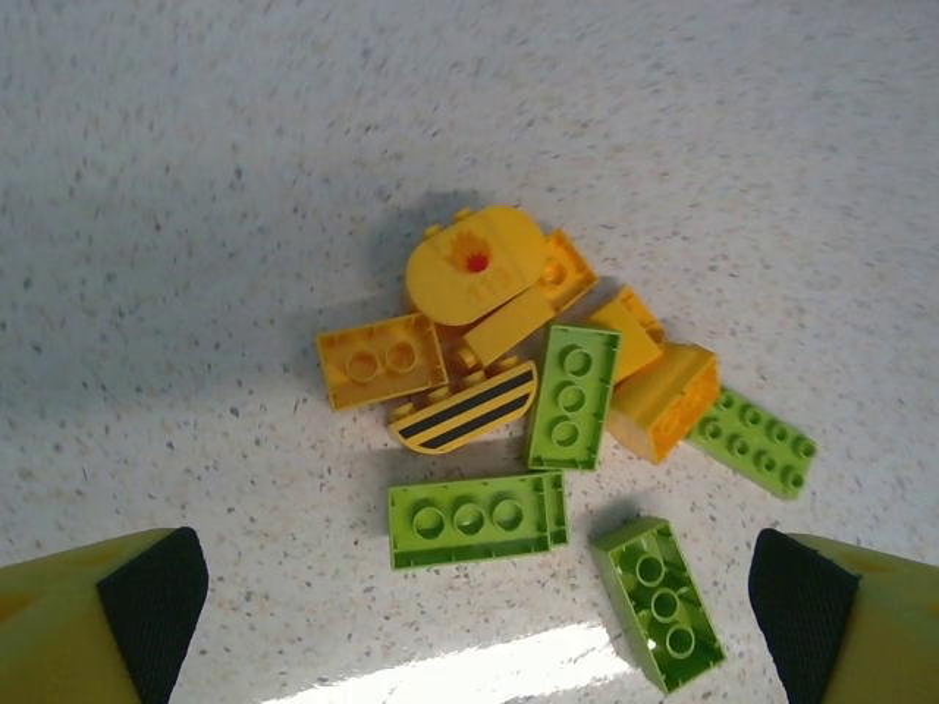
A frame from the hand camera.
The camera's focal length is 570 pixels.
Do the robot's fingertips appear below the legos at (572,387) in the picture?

Yes

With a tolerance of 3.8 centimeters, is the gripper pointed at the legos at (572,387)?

No

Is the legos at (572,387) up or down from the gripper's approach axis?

down

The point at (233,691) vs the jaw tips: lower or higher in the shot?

Lower

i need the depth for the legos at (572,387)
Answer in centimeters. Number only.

24.3

